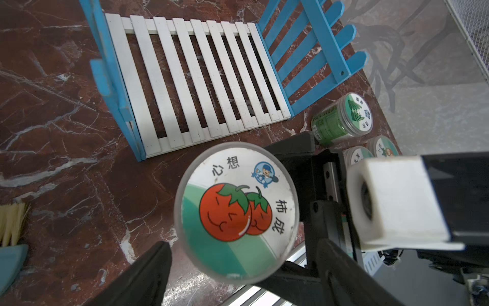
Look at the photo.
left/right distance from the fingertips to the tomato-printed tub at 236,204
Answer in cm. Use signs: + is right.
-0.4
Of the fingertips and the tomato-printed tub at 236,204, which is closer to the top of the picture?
the tomato-printed tub at 236,204
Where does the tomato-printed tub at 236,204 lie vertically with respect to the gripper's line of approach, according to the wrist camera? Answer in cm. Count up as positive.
1.0
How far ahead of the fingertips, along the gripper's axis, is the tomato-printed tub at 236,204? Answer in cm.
2.2
